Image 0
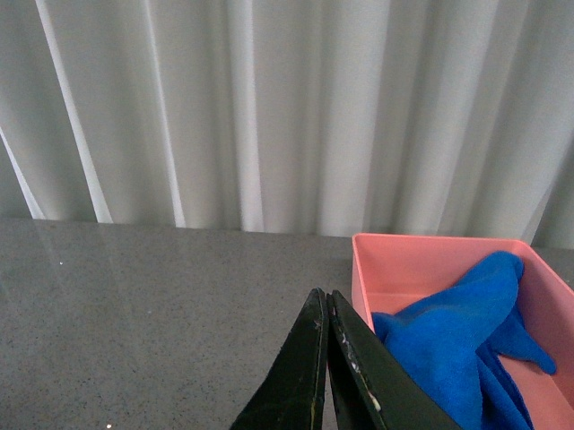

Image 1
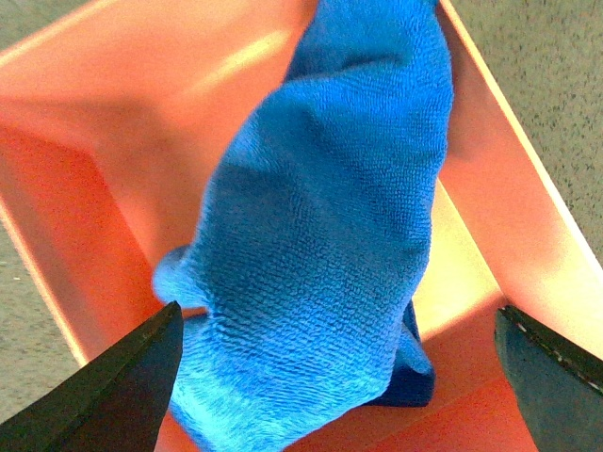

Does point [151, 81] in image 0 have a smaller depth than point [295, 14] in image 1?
no

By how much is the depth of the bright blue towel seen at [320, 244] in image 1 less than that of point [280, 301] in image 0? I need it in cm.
39.2

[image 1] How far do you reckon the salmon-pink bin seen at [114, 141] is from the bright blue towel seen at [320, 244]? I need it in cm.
22.6

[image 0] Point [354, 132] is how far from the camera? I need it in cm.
61.4

